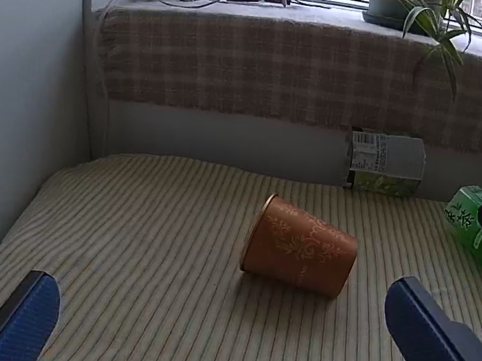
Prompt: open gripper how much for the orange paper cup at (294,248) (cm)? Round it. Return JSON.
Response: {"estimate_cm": 6}

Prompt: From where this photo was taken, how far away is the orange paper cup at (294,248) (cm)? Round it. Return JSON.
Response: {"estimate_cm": 30}

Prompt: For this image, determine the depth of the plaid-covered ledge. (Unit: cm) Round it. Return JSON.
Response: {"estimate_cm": 48}

